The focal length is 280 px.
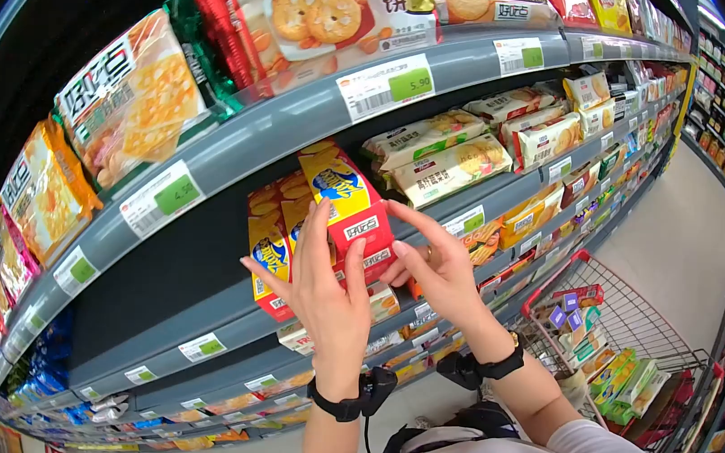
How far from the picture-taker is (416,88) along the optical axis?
21.2 cm

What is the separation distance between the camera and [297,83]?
186mm

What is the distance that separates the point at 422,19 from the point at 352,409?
1.281 ft

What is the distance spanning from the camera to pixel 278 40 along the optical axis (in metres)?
0.15

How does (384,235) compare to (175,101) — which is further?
(384,235)

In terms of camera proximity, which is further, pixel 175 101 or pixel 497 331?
pixel 497 331

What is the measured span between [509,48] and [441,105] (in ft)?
1.42

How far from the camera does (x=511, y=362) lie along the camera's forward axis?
0.26m

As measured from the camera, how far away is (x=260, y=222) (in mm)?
375

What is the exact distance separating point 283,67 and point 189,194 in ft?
0.40

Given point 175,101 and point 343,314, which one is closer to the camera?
point 175,101

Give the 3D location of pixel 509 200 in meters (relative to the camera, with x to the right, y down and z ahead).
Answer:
(0.245, -0.045, 0.415)

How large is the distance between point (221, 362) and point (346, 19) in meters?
0.66

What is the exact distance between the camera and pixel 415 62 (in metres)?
0.20

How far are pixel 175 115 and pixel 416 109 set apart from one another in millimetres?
560

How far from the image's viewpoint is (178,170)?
0.18m

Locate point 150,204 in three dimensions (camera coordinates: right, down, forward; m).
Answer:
(-0.174, -0.020, 0.179)

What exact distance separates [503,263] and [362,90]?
565mm

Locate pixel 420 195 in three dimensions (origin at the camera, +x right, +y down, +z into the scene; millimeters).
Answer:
(80, -43, 377)

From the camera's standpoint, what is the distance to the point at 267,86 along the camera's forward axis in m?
0.18

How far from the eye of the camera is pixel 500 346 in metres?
0.27
